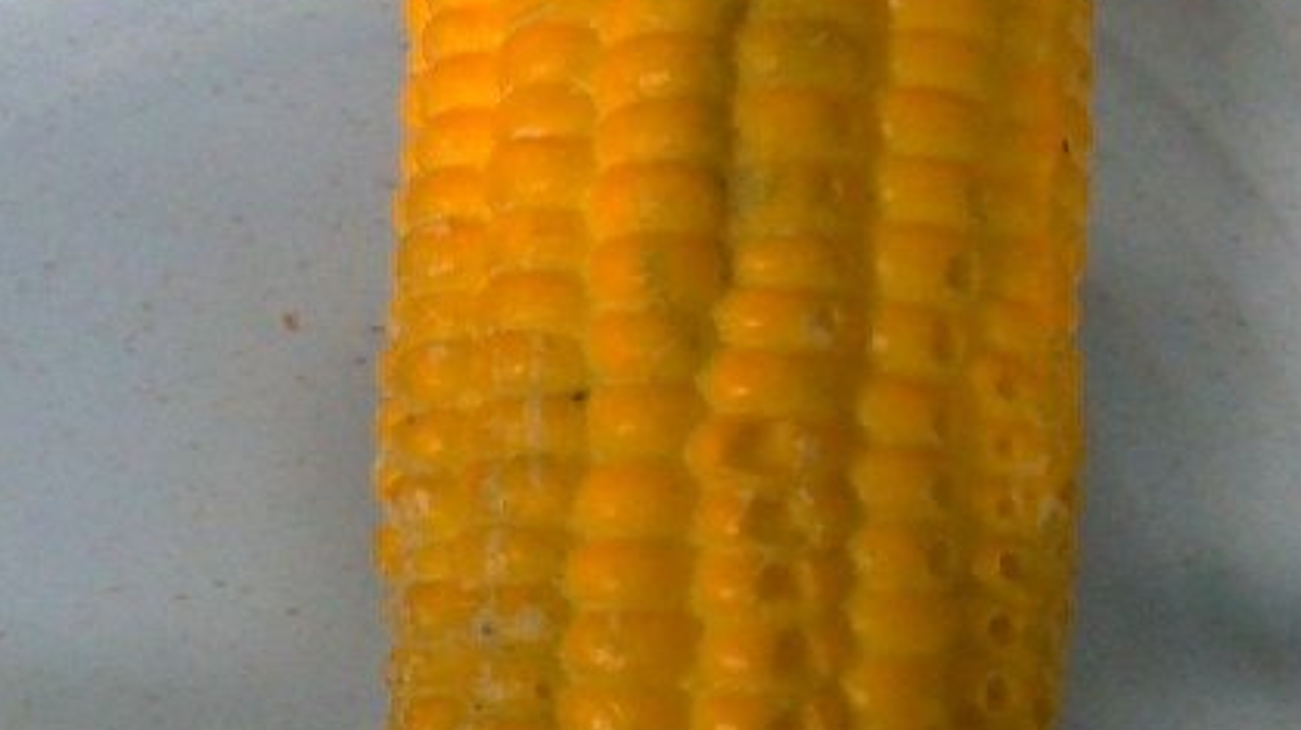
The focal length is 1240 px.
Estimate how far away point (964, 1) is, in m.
0.071
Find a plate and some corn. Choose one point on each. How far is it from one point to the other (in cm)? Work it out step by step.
Plate: pixel (1, 63), depth ≈ 11.6 cm
Corn: pixel (731, 414), depth ≈ 6.8 cm
Gap in the image plane ≈ 7.3 cm
Depth gap = 11.6 - 6.8 = 4.8 cm
Distance = sqrt(gap in the image plane^2 + depth gap^2) = sqrt(7.3^2 + 4.8^2) = 8.7 cm
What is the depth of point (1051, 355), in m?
0.073
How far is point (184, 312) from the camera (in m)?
0.117
